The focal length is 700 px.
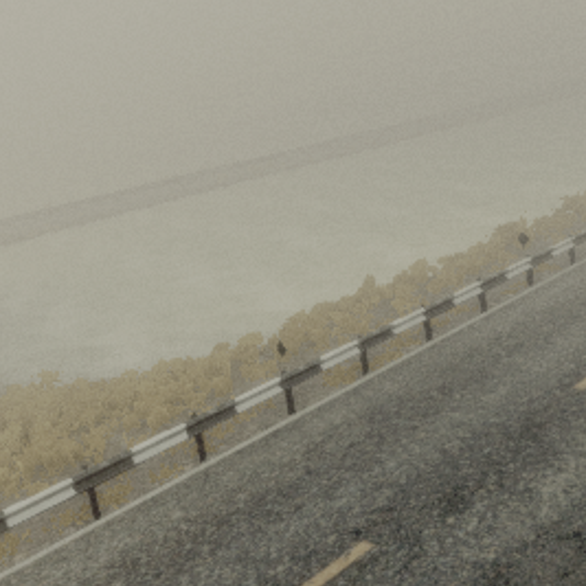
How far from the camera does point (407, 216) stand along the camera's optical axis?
31298 mm

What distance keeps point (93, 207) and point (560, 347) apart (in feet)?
113

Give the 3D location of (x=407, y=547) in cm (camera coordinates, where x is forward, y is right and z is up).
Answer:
(915, 140, -312)

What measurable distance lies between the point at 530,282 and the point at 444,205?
14.7 meters

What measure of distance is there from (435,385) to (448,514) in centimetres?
395

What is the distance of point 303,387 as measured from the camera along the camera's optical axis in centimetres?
1468

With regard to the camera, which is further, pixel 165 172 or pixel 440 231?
pixel 165 172

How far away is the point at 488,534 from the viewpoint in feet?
30.2

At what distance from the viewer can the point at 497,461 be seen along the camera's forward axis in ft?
34.9

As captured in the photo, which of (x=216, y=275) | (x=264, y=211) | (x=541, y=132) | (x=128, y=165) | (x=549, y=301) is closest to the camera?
(x=549, y=301)

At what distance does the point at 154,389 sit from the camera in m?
14.8

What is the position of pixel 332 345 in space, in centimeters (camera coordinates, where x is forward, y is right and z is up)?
(1660, 88, -116)

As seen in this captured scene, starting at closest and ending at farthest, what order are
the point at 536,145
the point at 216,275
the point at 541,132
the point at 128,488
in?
the point at 128,488, the point at 216,275, the point at 536,145, the point at 541,132

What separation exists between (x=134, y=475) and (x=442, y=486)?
5273 mm

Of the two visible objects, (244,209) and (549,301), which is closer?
(549,301)

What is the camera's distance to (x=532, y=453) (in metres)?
10.7

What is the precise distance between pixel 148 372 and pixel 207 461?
4.81 m

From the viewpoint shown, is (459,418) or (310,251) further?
(310,251)
